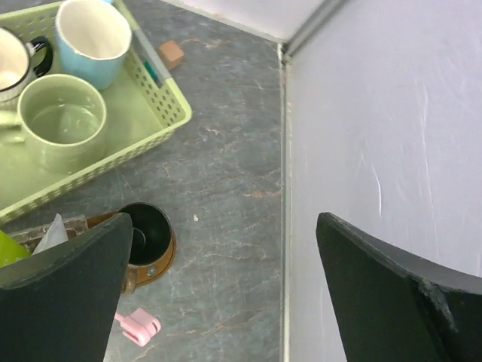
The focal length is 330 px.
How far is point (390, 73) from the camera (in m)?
0.441
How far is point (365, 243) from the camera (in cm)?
10.2
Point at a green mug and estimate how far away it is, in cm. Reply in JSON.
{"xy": [56, 124], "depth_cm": 43.5}
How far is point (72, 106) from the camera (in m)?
0.442
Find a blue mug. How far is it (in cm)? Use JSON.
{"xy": [92, 26], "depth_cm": 38.7}
